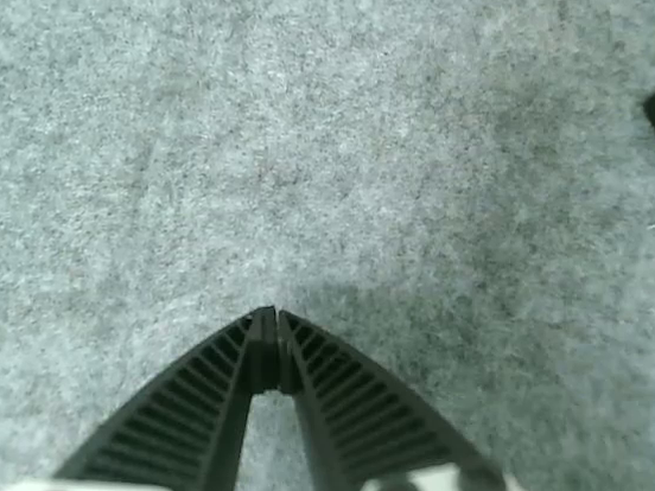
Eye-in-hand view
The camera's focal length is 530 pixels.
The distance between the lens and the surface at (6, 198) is 154 mm.
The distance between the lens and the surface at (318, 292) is 150 mm.
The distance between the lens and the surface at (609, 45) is 161 mm.
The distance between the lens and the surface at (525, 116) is 158 mm.
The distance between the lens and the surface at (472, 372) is 146 mm.
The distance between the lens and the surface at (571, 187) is 155 mm.
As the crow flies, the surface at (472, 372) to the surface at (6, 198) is 142 mm.
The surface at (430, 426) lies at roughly 85 mm from the camera.
